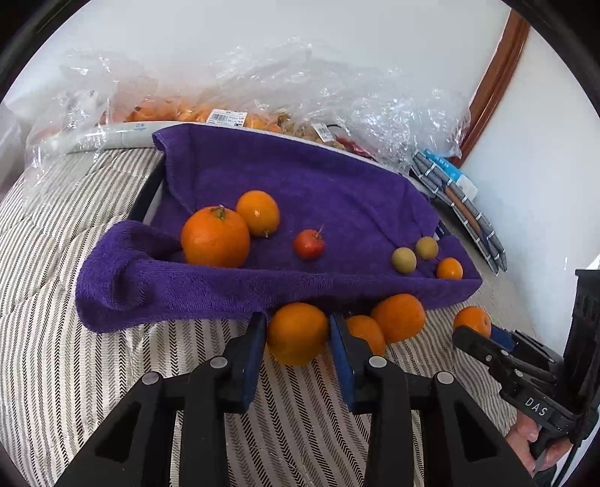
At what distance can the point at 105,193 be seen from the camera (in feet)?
0.507

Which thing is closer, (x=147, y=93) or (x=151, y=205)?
(x=151, y=205)

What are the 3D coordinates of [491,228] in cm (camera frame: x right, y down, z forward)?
(36.5, -5.8, 31.5)

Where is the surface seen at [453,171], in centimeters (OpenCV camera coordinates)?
(34.5, -19.4, 39.4)

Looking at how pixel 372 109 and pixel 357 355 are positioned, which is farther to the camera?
pixel 372 109

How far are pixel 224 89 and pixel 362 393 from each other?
410mm

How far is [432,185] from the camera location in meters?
0.367

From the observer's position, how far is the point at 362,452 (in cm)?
9.2

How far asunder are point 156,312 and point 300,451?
10.9 centimetres

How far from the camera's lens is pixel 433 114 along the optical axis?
276 mm

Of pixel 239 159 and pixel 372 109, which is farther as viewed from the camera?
pixel 372 109

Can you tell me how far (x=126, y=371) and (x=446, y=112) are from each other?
0.494m

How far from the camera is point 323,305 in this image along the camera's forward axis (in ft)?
0.432

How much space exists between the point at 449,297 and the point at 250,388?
199 mm

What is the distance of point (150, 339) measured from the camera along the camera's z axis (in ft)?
0.336

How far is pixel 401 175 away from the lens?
31.6cm

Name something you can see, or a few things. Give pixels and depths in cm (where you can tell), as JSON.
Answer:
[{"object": "small orange fruit", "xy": [449, 268], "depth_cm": 20.1}, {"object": "smaller orange", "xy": [257, 213], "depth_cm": 15.8}, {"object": "striped bed cover", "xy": [75, 374]}]

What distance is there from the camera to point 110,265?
0.083 m
